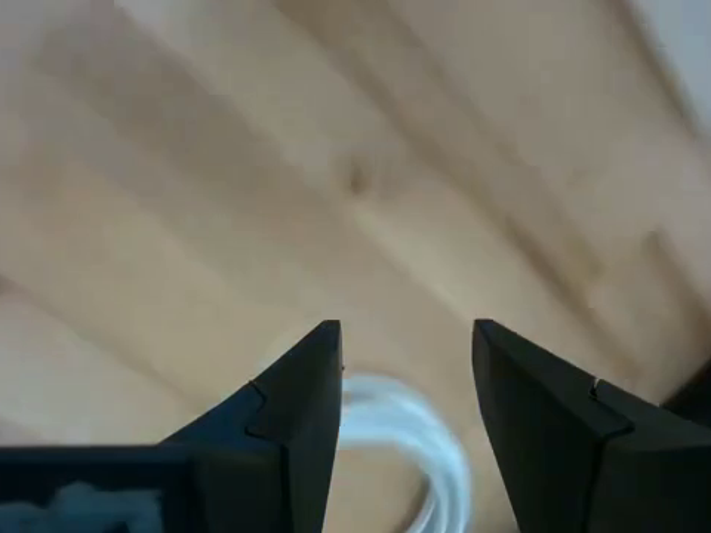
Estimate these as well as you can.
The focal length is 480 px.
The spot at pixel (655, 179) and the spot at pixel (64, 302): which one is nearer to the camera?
The spot at pixel (64, 302).
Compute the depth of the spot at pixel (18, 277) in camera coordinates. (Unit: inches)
Approximately 6.0 in.
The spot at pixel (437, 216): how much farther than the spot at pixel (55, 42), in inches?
Approximately 1.6 in.
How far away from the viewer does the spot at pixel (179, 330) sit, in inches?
Approximately 6.7 in.
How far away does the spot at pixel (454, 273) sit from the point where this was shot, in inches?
Approximately 7.2 in.
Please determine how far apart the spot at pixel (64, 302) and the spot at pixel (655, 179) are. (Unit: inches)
Approximately 8.7 in.
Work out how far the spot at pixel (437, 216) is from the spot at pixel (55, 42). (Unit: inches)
Approximately 5.0 in.
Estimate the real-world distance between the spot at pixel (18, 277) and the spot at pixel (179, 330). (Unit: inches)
Approximately 2.0 in.
